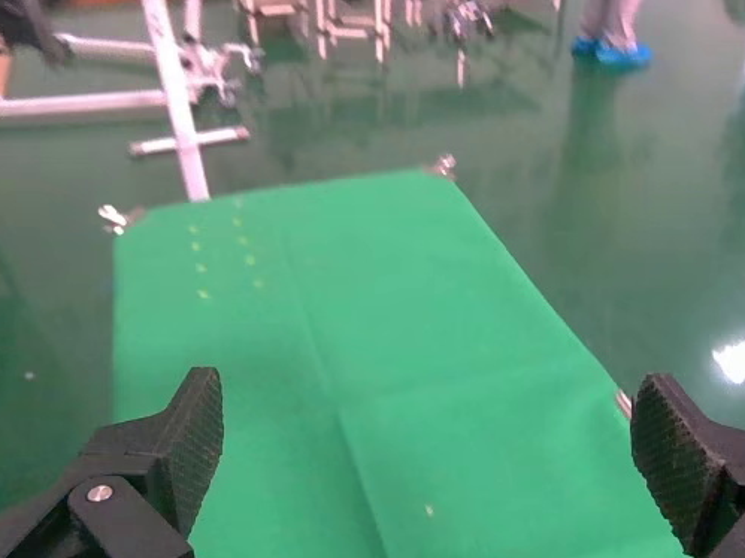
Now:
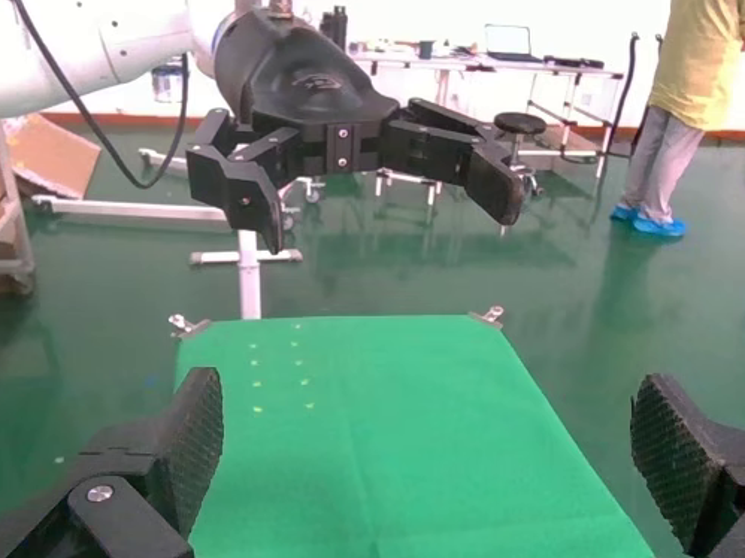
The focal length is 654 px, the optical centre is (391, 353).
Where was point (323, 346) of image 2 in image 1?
[267, 221]
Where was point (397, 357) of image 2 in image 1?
[346, 222]
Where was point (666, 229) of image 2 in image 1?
[631, 56]
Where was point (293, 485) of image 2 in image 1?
[249, 366]
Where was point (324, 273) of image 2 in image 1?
[279, 151]
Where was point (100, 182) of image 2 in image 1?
[21, 79]
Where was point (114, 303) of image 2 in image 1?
[57, 209]
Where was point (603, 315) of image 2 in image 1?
[570, 158]
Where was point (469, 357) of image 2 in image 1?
[421, 212]
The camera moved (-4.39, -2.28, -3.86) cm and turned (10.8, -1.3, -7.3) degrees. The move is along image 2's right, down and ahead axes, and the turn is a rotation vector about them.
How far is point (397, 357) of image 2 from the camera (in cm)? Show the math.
In image 1: (346, 222)
Lens distortion: small
Corrected for the turn = (346, 222) rotated by (-10.8, 1.3, 7.3) degrees = (371, 343)
Parallax in x = 371 - 397 = -26 px
Pixels from centre = 371 - 391 = -20 px
Depth = (focal length * move right - pixels from centre * move ahead) / parallax = (654 * (-4.39) - (-20) * (-3.86)) / (-26) = (-2871.06 - 77.2) / (-26) = -2948.26 / (-26) = 113.4 cm
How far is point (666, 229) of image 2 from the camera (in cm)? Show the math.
In image 1: (631, 56)
Lens distortion: small
Corrected for the turn = (631, 56) rotated by (-10.8, 1.3, 7.3) degrees = (660, 224)
Parallax in x = 660 - 666 = -6 px, too small to triangulate
Estimated depth ~ 339.3 cm
